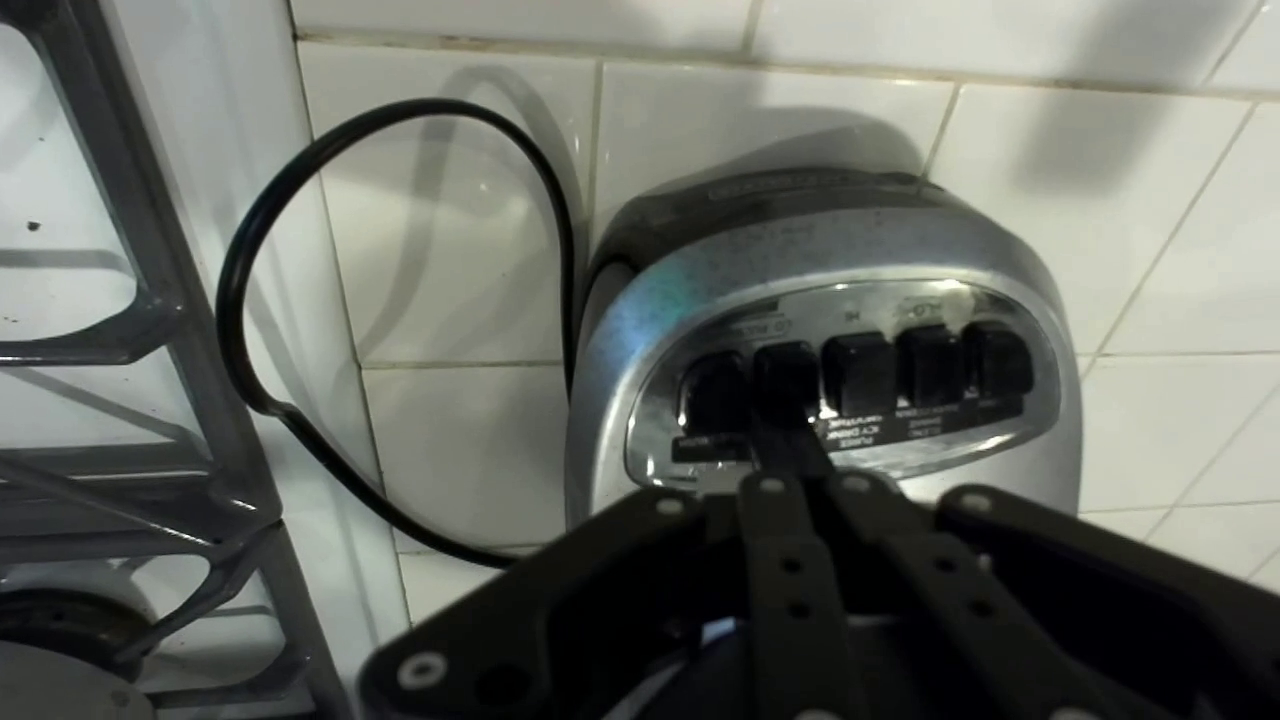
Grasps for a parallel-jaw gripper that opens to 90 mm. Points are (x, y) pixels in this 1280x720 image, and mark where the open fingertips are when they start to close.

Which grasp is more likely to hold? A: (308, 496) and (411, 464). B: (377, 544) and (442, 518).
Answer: A

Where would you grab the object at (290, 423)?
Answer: [[340, 499], [398, 478]]

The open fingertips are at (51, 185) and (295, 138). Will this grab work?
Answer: No

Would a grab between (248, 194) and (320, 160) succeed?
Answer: No

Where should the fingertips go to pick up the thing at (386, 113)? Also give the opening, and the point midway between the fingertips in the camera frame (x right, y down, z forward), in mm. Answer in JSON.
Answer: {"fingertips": [[182, 198], [356, 222]], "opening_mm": 41, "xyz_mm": [-97, -40, 191]}

